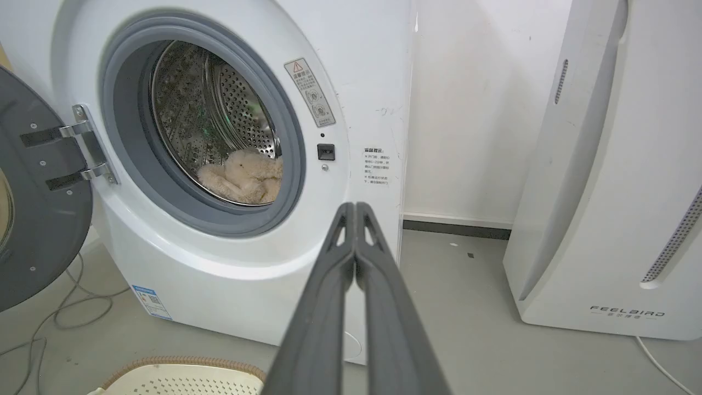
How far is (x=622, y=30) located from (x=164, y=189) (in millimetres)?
768

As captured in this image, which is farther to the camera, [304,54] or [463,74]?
[463,74]

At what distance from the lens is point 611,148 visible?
0.402m

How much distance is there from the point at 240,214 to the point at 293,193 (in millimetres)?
199

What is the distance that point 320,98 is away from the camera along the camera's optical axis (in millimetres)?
327

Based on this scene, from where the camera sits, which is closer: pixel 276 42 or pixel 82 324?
pixel 276 42

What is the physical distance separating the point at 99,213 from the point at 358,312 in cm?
53.4

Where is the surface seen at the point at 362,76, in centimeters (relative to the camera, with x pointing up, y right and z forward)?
(12.5, 1.3, 28.5)

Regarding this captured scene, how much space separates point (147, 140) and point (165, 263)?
24.5 cm

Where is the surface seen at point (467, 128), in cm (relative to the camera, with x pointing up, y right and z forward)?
(19.2, 34.2, 78.3)

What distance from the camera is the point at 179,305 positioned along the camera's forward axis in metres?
0.613

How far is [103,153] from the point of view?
0.456 meters

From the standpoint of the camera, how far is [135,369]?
0.443 metres

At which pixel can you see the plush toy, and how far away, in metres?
(244, 177), 0.587 metres

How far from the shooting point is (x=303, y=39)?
294mm

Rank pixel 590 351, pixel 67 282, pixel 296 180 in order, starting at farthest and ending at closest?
pixel 67 282, pixel 590 351, pixel 296 180

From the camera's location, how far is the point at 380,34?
26.2 cm

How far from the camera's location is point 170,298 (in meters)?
0.607

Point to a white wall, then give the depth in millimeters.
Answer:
(466, 109), 759 millimeters

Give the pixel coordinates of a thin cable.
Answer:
(66,312)
